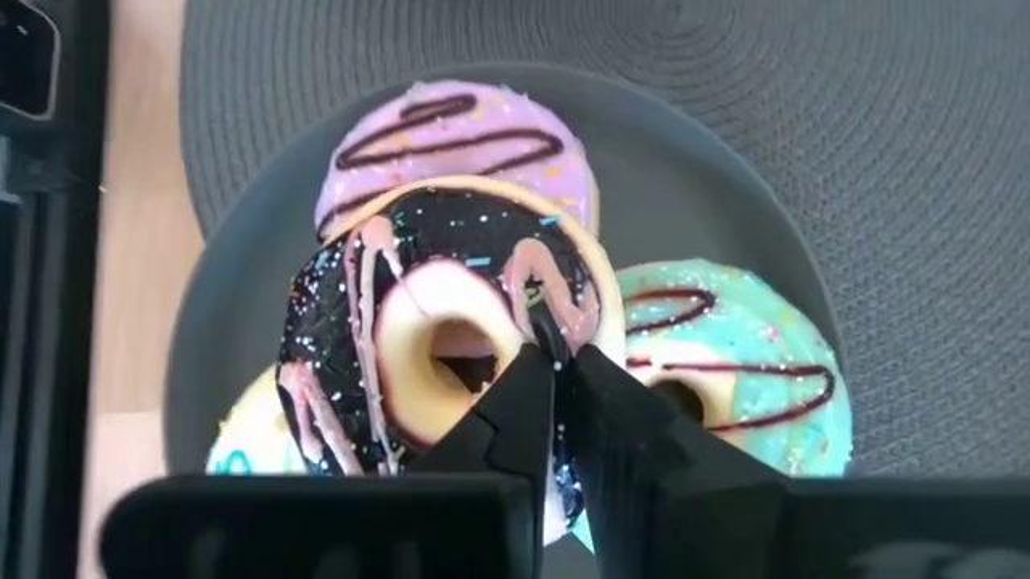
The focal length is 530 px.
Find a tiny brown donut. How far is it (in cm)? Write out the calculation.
Location: (459, 264)
Edges: (280, 388), (591, 235)
Span in the image = sqrt((591 - 280)^2 + (388 - 235)^2) = 347 px
Actual span ≈ 7.2 cm
Depth = focal length * actual span / span in the image = 530 * 7.2 / 347 = 11.0 cm
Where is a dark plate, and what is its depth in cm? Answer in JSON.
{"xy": [688, 201], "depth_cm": 16.3}
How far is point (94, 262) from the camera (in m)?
0.190
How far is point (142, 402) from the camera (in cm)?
17.6
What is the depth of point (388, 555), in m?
0.035
